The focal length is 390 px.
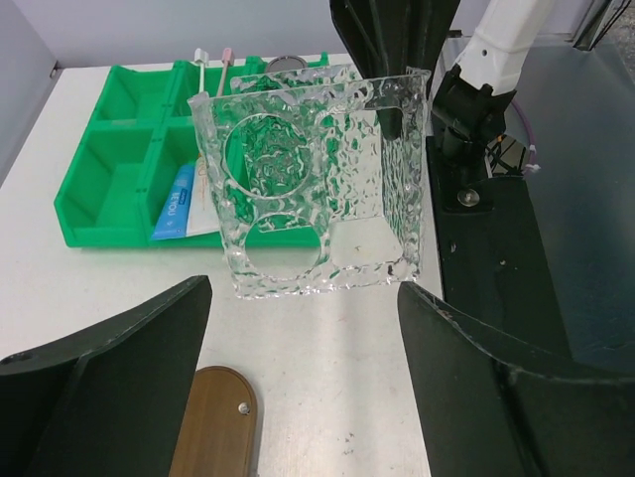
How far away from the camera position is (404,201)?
188 millimetres

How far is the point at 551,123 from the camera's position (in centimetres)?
62.2

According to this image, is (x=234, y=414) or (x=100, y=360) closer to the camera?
(x=100, y=360)

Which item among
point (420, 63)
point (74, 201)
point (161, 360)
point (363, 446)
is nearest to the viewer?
point (161, 360)

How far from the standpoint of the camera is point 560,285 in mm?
492

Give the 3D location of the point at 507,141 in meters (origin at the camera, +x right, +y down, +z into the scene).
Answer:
(0.299, -0.157, 0.602)

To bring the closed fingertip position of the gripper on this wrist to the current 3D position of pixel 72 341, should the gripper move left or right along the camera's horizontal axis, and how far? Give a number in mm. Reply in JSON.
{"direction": "left", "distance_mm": 49}

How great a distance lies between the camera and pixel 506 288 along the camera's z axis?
49.2 cm

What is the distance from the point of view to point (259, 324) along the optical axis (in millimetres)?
495

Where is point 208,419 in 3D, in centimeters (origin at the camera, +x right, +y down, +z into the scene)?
(-11.6, 19.2, 42.1)

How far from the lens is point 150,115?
691mm

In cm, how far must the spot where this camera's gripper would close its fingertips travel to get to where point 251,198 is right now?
5.7

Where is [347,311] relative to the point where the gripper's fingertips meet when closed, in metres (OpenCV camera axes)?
(0.046, 0.069, 0.345)

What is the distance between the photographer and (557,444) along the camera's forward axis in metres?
0.055

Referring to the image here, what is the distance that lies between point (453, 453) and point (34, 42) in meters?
0.994

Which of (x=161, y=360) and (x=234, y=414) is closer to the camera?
(x=161, y=360)

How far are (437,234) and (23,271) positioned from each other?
1.954ft

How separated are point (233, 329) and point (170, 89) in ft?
1.267

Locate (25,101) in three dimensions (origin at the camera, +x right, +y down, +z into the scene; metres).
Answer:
(-0.555, -0.269, 0.737)

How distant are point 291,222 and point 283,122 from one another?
48 mm

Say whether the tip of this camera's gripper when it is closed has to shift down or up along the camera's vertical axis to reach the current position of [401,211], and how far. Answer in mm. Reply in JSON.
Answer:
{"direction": "up", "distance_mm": 33}

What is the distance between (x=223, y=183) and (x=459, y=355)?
13.0 cm

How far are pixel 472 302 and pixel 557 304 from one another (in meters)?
0.103

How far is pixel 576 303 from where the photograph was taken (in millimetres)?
480

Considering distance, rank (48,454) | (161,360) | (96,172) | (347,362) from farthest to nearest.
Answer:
(96,172) → (347,362) → (161,360) → (48,454)

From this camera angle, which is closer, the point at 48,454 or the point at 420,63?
the point at 48,454

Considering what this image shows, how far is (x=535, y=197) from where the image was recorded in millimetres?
557
